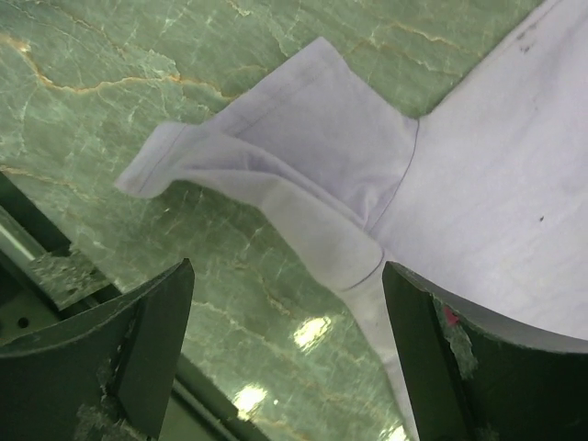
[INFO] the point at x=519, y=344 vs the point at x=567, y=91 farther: the point at x=567, y=91
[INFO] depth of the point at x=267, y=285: 23.6 cm
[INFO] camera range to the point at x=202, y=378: 23.1 cm
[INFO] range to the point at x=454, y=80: 25.9 cm
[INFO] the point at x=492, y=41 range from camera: 26.4 cm
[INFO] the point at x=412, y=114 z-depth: 25.5 cm
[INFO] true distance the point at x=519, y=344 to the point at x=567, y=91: 28.3 cm
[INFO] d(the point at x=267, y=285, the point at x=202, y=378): 7.3 cm
